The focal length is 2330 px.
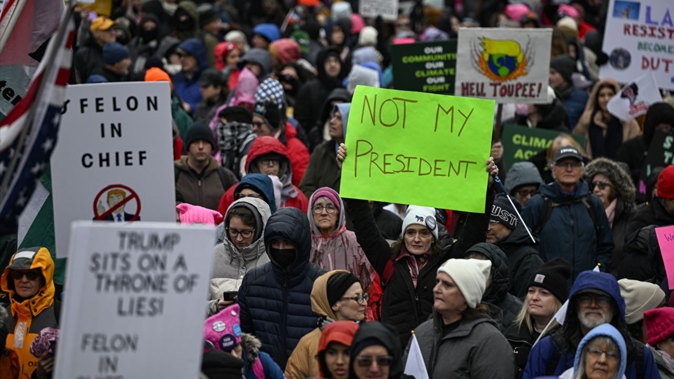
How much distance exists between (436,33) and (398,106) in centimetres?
2417

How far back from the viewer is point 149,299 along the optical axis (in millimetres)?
10375

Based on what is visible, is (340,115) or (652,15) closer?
(340,115)

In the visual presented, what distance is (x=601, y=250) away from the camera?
1973cm

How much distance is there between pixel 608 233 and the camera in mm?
19656

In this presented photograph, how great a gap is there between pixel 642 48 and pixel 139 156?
14.4m

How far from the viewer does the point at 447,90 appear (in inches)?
1035

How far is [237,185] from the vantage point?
61.7 feet

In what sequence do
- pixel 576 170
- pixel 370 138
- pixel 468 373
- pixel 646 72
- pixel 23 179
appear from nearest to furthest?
pixel 23 179
pixel 468 373
pixel 370 138
pixel 576 170
pixel 646 72

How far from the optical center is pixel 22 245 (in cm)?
1705

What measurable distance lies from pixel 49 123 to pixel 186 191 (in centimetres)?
997

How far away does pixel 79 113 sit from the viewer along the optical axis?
12914 millimetres

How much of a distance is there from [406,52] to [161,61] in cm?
485

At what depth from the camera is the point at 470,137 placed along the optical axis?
15.8m

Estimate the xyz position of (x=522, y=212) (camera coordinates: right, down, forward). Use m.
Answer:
(1.55, 0.19, 19.47)

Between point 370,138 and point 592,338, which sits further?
point 370,138

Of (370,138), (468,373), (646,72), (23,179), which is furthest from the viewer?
(646,72)

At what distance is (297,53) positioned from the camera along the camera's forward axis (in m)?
33.5

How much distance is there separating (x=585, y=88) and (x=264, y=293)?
16.4 meters

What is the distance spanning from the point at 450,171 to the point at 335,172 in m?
5.69

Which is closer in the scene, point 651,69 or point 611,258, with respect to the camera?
point 611,258

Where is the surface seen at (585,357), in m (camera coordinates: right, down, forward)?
(1.38, 0.93, 12.94)

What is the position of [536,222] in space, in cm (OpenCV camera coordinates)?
(166, 27, 1947)
